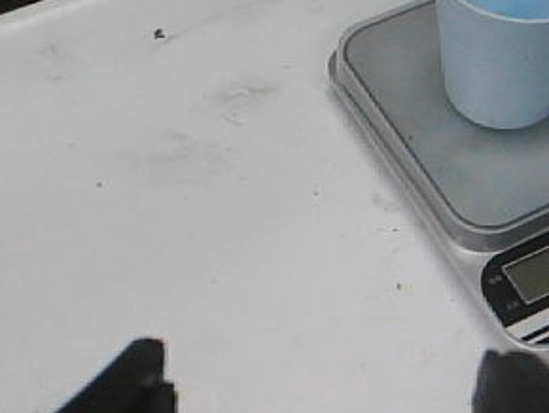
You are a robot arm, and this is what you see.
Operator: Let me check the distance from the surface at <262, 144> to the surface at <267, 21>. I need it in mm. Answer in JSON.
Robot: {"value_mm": 92}
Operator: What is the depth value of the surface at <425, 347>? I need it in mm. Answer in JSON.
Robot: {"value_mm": 413}
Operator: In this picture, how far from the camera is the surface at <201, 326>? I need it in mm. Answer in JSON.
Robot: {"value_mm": 431}
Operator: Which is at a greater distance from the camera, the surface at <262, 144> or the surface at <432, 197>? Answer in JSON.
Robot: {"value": "surface at <262, 144>"}
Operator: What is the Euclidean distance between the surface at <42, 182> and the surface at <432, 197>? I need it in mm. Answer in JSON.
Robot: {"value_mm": 203}
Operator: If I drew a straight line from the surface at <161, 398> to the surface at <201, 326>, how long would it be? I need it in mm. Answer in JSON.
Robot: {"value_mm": 320}
